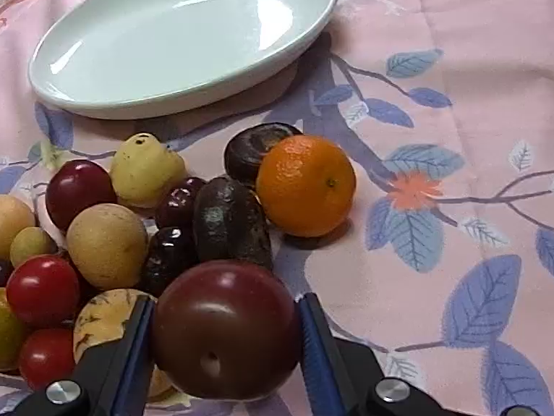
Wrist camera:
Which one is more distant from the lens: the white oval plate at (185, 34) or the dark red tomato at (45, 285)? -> The white oval plate
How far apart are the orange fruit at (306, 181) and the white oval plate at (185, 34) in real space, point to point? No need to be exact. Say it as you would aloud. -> Nine inches
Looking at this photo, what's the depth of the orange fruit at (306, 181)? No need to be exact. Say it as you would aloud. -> Seven inches
